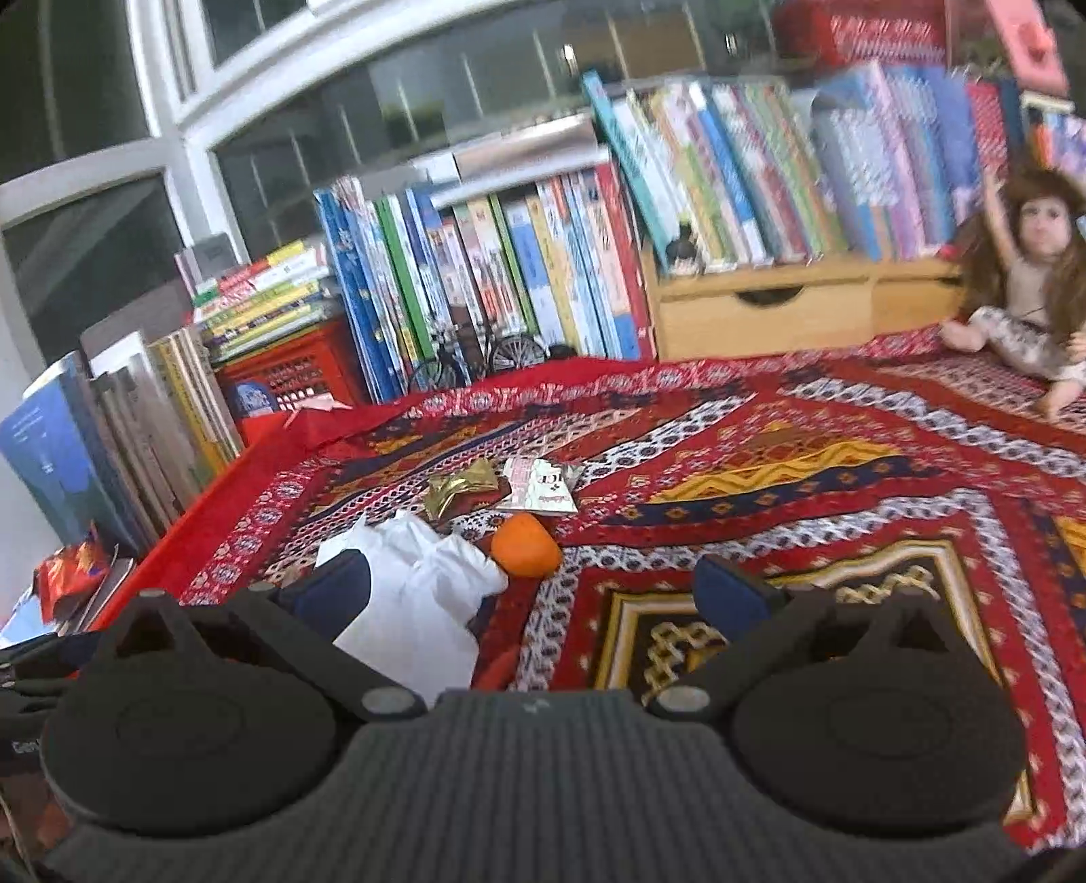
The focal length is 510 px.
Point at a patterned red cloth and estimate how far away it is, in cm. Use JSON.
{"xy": [780, 462], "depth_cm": 35.2}
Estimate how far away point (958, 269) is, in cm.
39.7
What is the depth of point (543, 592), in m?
0.308
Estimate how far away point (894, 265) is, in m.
0.432
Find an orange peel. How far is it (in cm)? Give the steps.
Position in the image: (526, 545)
Edge pixels: (500, 522), (549, 577)
Size in the image = √((549 − 500)² + (577 − 522)²) = 74 px
Physical size ≈ 5.1 cm
Depth = focal length × physical size / size in the image = 510 × 5.1 / 74 = 35.1 cm
